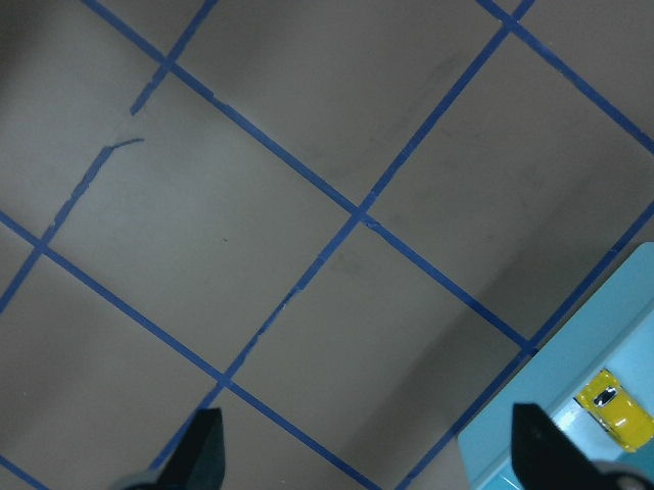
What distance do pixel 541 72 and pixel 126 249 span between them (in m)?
0.47

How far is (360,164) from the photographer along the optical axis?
0.49m

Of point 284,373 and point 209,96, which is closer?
point 209,96

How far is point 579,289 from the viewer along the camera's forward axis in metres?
0.51

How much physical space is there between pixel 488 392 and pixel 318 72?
389 millimetres

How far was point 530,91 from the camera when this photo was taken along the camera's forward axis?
0.47 meters

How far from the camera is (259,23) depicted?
0.47 metres

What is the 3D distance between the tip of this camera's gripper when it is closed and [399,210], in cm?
35.5

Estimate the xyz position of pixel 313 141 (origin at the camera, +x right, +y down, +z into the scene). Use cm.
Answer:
(-1.6, -10.7, 48.8)

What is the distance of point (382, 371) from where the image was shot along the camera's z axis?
0.53 metres

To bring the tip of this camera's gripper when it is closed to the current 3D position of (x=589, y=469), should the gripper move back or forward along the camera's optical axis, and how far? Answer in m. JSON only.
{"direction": "back", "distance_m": 0.050}

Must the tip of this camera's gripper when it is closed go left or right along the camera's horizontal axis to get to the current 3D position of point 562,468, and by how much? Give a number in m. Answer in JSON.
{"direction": "right", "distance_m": 0.044}

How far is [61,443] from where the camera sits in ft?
1.81

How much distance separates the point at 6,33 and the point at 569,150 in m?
0.58

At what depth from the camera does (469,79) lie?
0.47m

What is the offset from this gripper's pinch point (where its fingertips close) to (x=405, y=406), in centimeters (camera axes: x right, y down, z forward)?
(7.4, 12.4, 37.3)

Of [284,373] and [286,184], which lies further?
[284,373]

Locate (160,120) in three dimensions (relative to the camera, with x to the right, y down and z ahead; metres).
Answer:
(-0.173, -0.128, 0.488)

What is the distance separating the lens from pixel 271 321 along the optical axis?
521 mm

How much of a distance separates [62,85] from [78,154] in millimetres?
71

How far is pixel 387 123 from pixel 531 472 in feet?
1.31

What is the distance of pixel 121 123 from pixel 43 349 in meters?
0.27

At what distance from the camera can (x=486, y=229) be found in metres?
0.50

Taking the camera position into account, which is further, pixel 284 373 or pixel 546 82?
pixel 284 373

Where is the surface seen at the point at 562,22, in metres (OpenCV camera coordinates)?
(0.228, -0.217, 0.462)
